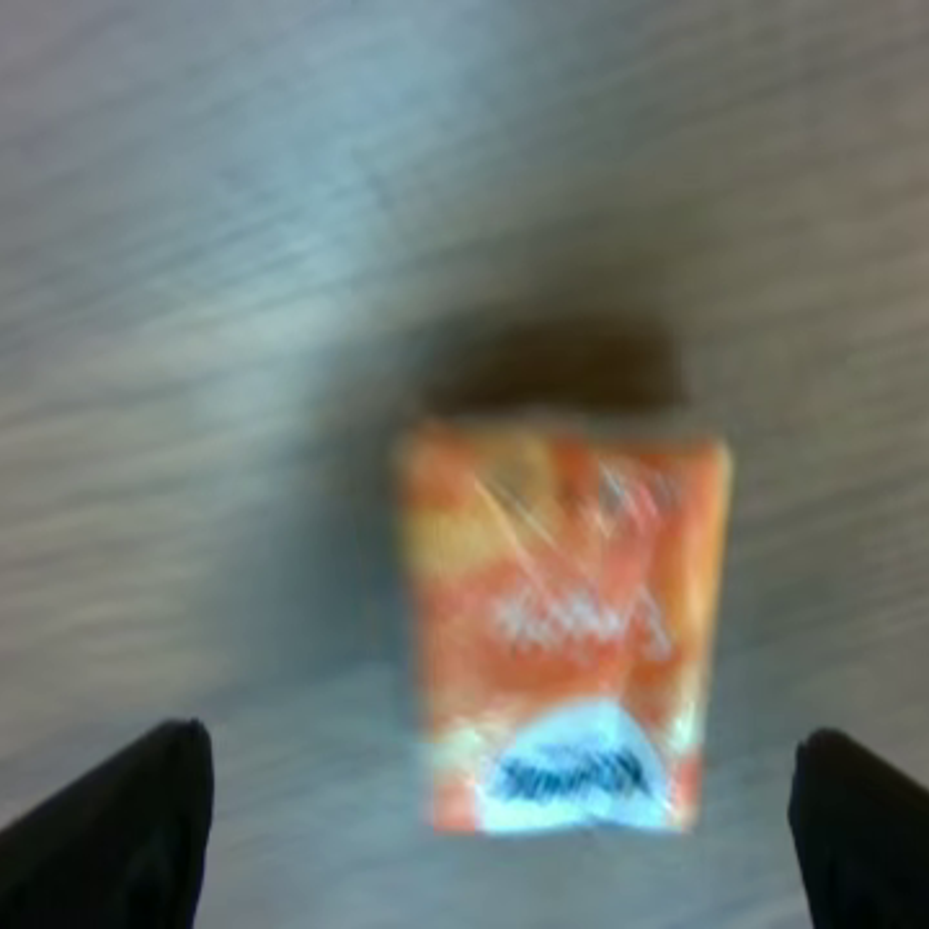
**Tell me how wide the orange packet at pixel [563, 525] is. Answer in mm. A rough figure will do. Just the number.**
49

**Depth estimate for the orange packet at pixel [563, 525], please. Answer in mm. A rough figure will do. Just the number.**
132

